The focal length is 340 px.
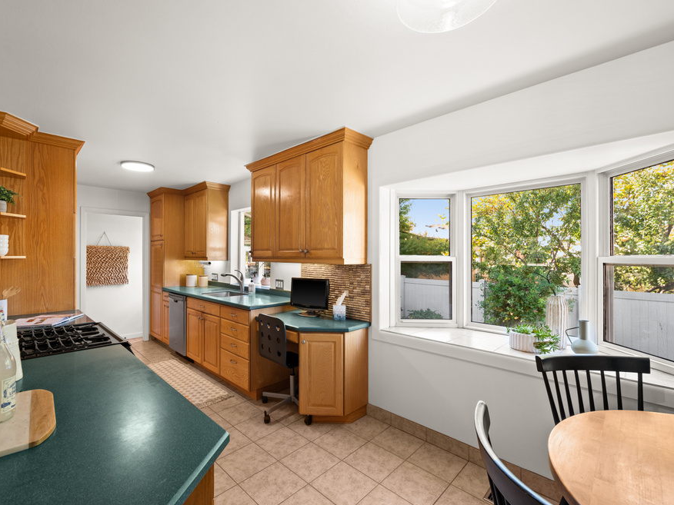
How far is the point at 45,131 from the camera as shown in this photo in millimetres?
2596

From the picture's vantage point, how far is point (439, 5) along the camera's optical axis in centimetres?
112

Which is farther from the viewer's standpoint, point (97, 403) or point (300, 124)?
point (300, 124)

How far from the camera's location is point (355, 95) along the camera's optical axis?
217 centimetres

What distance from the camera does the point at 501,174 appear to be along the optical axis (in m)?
2.47

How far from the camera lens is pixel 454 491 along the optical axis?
6.76ft

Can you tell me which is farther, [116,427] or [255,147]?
[255,147]

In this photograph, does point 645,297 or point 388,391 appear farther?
point 388,391

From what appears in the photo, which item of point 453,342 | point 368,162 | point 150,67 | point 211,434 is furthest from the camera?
point 368,162

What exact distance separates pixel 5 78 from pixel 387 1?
2.12 m

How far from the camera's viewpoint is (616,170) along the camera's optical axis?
2215 millimetres

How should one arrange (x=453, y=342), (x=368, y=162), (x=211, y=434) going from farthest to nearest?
(x=368, y=162) → (x=453, y=342) → (x=211, y=434)

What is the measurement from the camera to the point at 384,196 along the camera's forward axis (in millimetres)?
2947

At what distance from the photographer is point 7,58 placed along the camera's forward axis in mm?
1653

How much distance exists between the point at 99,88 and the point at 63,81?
7.0 inches

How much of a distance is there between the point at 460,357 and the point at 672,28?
79.0 inches

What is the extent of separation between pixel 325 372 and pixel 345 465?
67 centimetres

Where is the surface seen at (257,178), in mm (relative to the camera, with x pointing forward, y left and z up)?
(3550, 845, 778)

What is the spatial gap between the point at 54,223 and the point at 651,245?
415cm

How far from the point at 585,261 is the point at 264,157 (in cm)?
279

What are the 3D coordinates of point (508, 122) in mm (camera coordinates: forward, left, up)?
(2190, -1062, 809)

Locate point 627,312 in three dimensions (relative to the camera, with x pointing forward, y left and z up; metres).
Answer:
(2.12, -1.69, -0.35)

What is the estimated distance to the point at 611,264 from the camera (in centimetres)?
219
